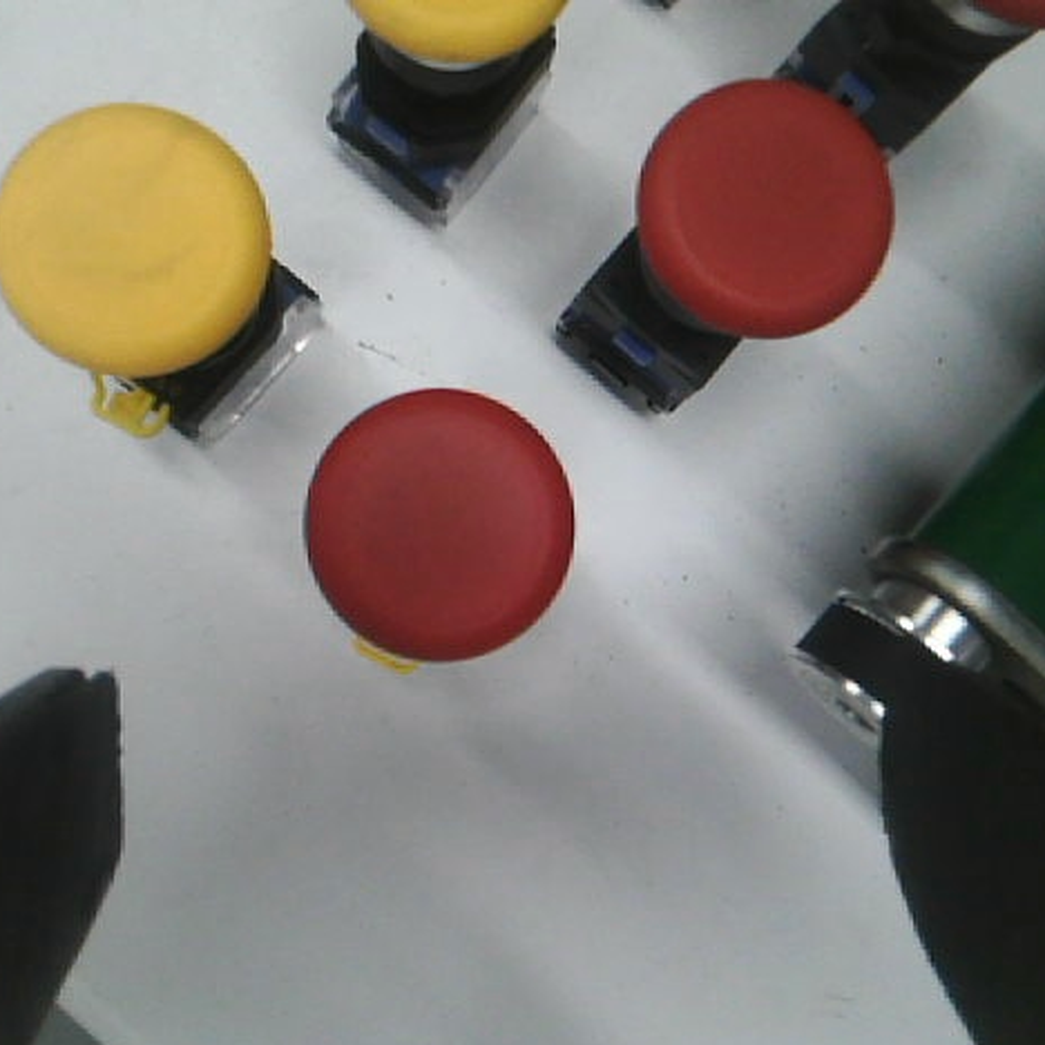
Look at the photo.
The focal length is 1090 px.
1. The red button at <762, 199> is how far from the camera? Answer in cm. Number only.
16.1
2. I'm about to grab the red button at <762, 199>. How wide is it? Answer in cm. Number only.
3.8
